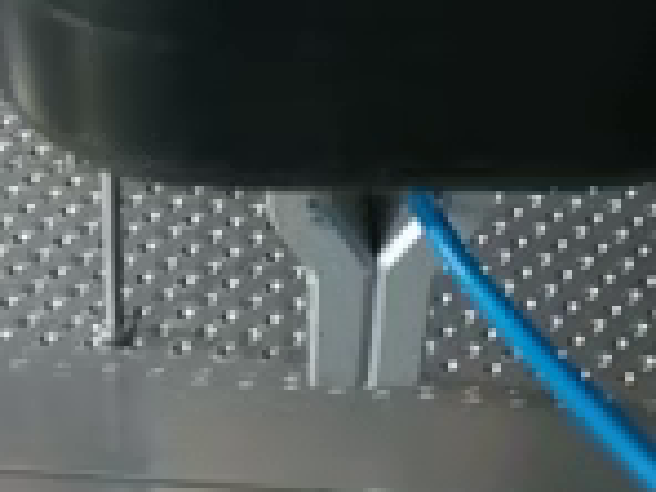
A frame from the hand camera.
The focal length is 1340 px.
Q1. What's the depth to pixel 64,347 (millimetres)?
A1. Approx. 590 millimetres

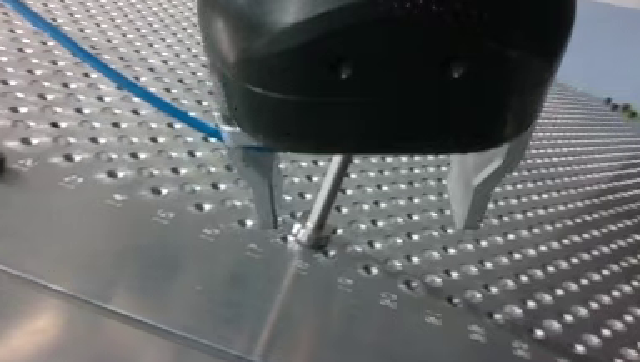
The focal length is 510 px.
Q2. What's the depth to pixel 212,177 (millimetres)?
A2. Approx. 246 millimetres

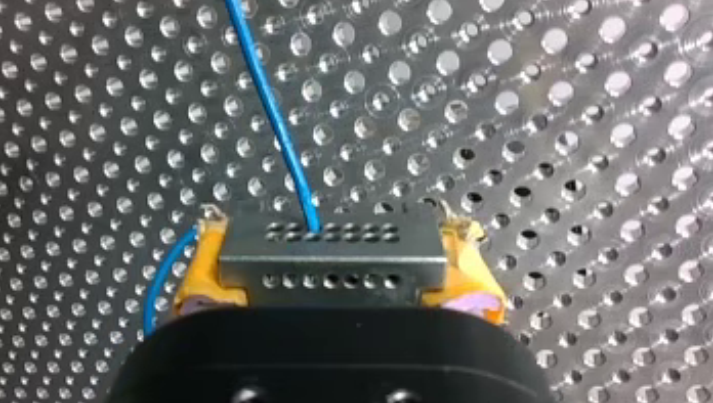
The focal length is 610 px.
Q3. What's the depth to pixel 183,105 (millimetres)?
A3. Approx. 293 millimetres

